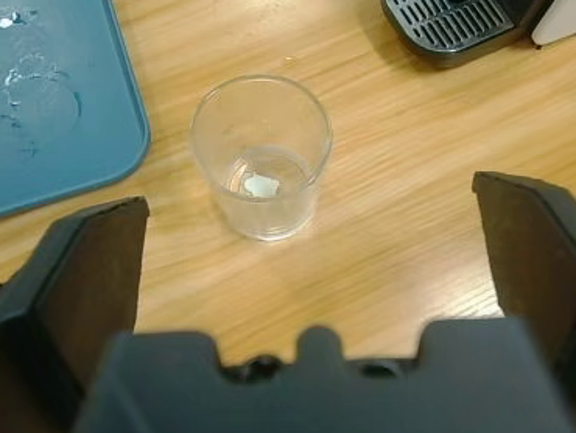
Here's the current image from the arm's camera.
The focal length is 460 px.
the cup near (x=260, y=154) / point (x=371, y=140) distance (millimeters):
78
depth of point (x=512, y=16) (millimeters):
326
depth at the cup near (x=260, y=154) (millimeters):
323
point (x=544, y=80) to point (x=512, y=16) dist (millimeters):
54
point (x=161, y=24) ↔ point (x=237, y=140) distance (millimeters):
116
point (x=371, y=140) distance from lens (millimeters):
326
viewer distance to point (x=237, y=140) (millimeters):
320
